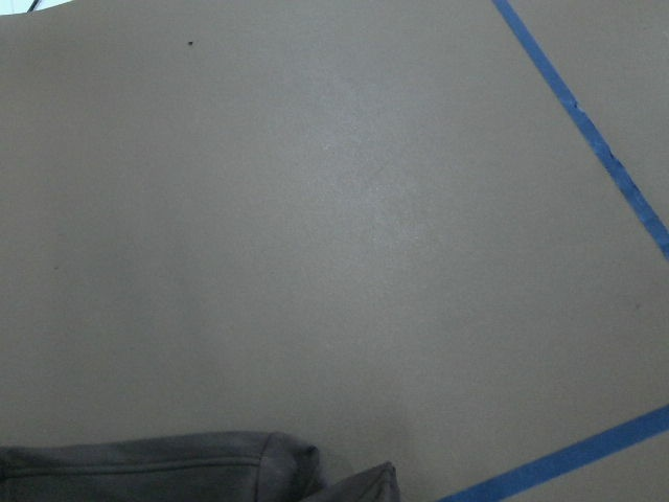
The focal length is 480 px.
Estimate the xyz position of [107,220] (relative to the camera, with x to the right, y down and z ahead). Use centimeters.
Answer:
(-13.8, -1.8, 29.1)

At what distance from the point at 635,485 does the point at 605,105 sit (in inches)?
8.62

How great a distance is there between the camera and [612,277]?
0.856ft

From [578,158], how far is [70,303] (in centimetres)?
30.8

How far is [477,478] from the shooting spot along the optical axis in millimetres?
227

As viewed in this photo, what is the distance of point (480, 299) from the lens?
260mm

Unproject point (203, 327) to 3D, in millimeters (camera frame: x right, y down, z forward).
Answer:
(-72, 43, 262)

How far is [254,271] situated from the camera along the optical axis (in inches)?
10.76

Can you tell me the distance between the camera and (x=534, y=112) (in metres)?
0.305

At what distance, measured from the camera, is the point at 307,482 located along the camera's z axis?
22.8 cm

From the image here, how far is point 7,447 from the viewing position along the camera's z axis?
242mm

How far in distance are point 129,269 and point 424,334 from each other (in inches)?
6.72

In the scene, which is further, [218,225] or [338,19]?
[338,19]

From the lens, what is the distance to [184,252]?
0.919ft

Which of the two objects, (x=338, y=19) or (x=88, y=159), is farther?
(x=338, y=19)

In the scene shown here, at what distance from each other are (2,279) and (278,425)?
0.183 metres

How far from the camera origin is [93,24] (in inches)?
13.97

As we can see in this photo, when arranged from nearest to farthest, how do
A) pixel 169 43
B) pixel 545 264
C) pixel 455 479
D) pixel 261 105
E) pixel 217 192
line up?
pixel 455 479 < pixel 545 264 < pixel 217 192 < pixel 261 105 < pixel 169 43

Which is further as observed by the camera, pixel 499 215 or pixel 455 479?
pixel 499 215

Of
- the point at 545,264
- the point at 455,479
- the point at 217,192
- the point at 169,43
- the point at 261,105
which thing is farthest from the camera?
the point at 169,43

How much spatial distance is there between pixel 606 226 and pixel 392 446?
0.558ft

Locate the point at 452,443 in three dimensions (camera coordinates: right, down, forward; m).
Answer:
(0.056, 0.094, 0.233)

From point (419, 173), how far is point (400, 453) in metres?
0.157
